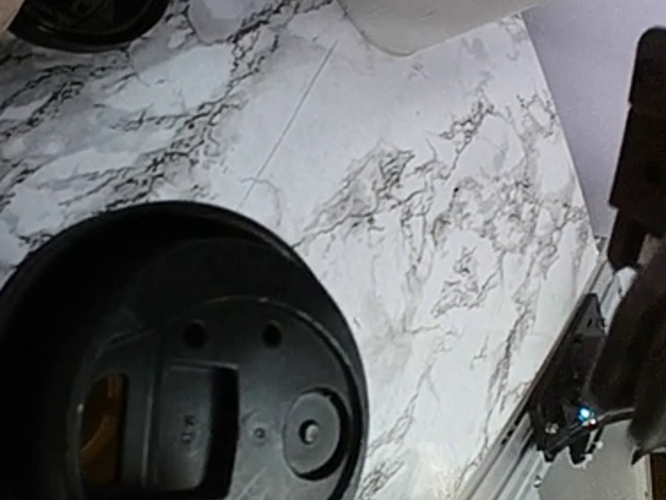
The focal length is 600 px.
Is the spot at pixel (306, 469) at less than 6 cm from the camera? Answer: No.
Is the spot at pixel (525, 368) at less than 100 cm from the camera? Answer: Yes.
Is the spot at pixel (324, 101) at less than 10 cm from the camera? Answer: No.
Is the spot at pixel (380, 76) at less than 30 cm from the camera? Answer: No.
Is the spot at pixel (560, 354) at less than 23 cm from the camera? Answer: No.
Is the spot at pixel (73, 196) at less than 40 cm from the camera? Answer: Yes.
